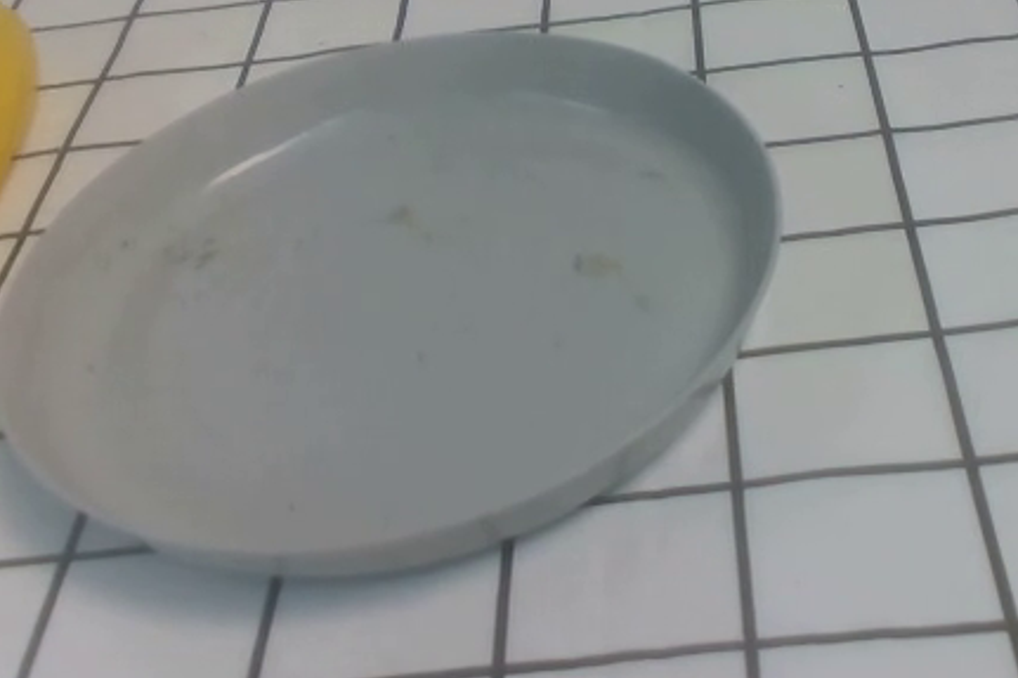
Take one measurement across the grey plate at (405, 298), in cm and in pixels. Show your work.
Physical size: about 18.7 cm
Edge pixels: (7, 436), (771, 181)
Apparent size = sqrt((771 - 7)^2 + (436 - 181)^2) = 805 px
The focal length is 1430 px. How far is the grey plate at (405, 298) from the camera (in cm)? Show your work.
Depth = focal length * physical size / apparent size = 1430 * 18.7 / 805 = 33.2 cm
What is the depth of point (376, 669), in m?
0.280
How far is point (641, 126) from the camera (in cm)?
39.4
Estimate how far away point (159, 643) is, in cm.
29.3
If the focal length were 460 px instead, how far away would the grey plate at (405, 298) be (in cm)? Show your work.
Depth = focal length * physical size / apparent size = 460 * 18.7 / 805 = 10.7 cm
